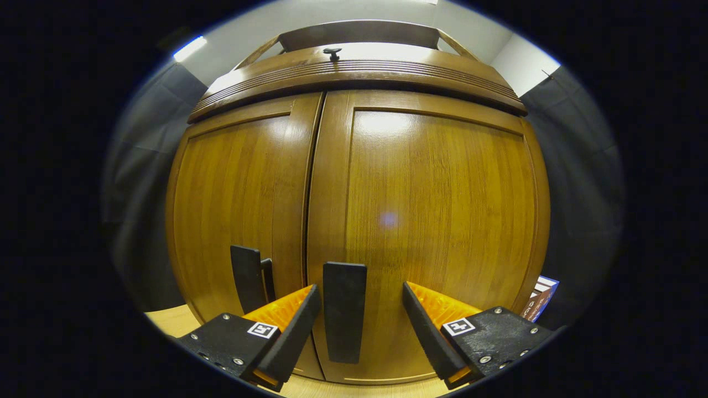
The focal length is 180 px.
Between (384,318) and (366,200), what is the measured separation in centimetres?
13.7

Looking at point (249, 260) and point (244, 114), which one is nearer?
point (249, 260)

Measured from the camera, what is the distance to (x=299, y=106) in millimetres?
172

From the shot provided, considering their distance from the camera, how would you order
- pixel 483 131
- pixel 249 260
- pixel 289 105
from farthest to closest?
1. pixel 289 105
2. pixel 483 131
3. pixel 249 260

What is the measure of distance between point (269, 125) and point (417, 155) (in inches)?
6.76

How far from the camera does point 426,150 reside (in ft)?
0.505

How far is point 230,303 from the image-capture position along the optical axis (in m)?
0.162

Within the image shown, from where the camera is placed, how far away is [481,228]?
14.0 centimetres

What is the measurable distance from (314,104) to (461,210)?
0.201 meters

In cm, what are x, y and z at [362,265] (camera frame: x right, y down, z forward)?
(0.4, 4.9, 11.7)

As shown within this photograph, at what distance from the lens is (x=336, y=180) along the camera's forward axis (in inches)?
6.24

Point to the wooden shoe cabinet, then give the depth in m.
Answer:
(387, 210), 0.153 m

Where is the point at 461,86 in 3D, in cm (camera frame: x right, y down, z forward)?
(13.7, -17.3, 15.0)

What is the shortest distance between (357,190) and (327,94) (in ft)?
0.458

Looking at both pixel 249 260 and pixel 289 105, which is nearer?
pixel 249 260

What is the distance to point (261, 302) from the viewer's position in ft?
0.388

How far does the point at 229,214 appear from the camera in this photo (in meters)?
0.169

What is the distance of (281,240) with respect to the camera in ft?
0.525
